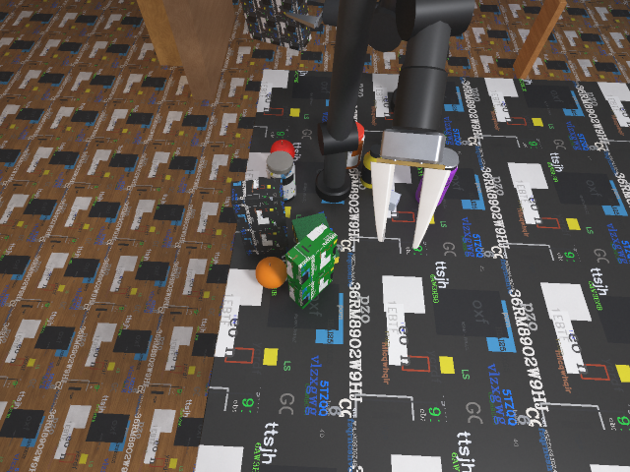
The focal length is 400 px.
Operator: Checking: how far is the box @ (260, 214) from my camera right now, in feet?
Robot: 2.4 feet.
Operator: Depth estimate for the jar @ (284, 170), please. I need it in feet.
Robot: 2.7 feet.
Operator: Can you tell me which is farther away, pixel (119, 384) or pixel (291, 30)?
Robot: Pixel (119, 384).
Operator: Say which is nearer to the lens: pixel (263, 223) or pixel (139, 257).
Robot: Pixel (263, 223).
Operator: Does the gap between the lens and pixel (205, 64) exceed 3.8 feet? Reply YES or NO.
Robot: YES.
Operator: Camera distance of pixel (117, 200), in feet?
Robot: 6.0 feet.
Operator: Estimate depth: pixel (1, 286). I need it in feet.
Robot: 5.3 feet.
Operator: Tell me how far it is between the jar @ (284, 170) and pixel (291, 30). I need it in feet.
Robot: 1.5 feet.
